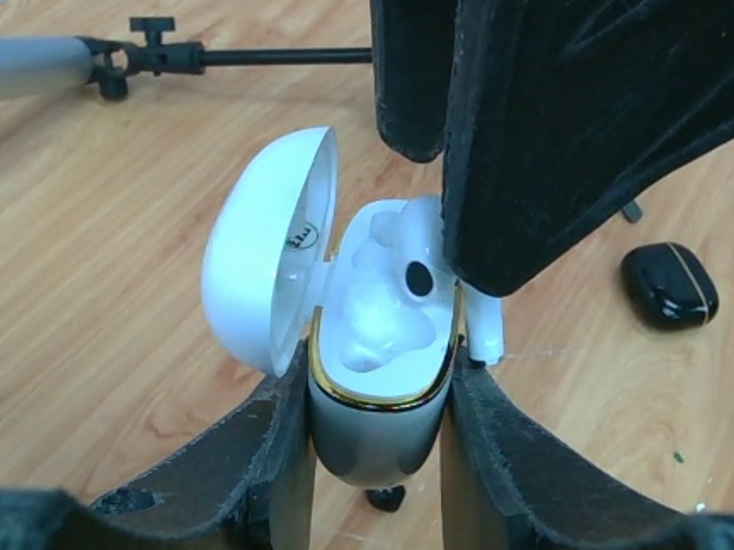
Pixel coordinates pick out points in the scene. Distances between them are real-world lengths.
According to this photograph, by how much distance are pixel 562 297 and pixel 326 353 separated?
318 millimetres

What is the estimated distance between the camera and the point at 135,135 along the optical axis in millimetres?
471

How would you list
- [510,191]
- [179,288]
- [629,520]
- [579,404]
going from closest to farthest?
[629,520] < [510,191] < [579,404] < [179,288]

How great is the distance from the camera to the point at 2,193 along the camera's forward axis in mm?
438

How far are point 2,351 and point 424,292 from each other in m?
0.322

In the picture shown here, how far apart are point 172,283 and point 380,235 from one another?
29.3cm

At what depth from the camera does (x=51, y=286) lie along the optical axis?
40.0 centimetres

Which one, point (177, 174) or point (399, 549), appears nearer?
point (399, 549)

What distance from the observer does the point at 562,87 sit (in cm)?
8.6

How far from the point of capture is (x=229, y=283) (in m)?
0.102

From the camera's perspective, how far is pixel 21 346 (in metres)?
0.377

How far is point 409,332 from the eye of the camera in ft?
0.376

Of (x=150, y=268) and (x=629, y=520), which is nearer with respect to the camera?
(x=629, y=520)

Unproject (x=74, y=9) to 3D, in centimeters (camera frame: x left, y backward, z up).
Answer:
(21.6, -54.8, 19.7)

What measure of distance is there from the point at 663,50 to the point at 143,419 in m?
0.321

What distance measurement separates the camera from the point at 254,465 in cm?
8.8

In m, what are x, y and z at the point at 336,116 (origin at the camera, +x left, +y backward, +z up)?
(0.020, -0.489, 0.105)

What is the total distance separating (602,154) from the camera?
0.093 meters

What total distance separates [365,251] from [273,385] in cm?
2.8

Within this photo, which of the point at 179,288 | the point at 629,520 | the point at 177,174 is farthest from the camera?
the point at 177,174

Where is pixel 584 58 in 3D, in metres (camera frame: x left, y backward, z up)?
(-0.025, -0.084, 0.025)

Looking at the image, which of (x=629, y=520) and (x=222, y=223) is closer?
(x=629, y=520)

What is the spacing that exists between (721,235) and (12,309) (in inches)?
15.98
